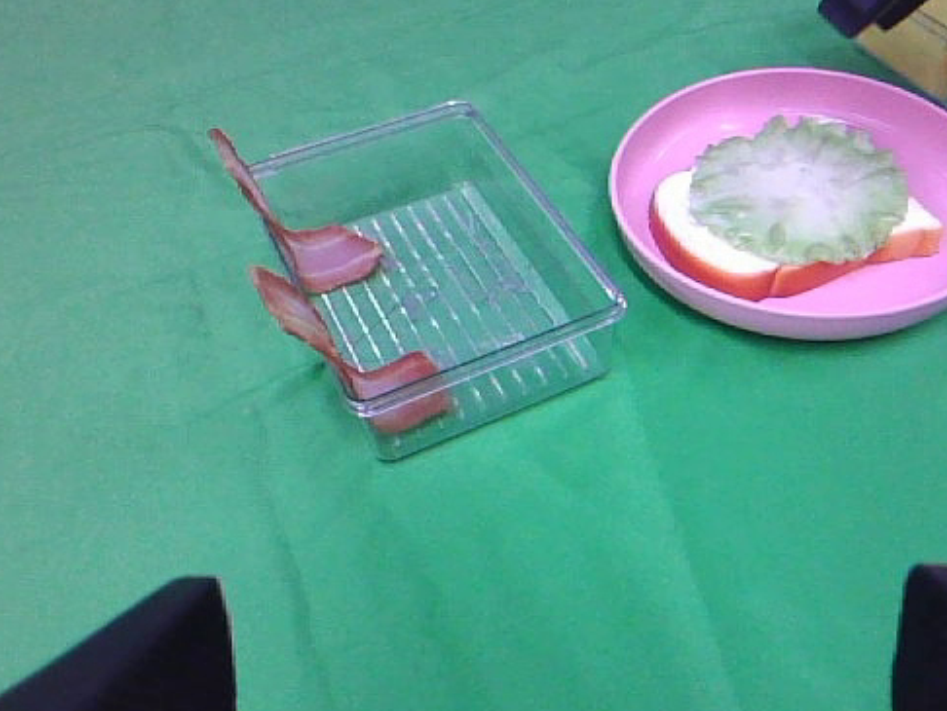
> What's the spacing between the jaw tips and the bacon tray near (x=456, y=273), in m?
The straight-line distance between the gripper tips and the bacon tray near (x=456, y=273) is 0.415 m.
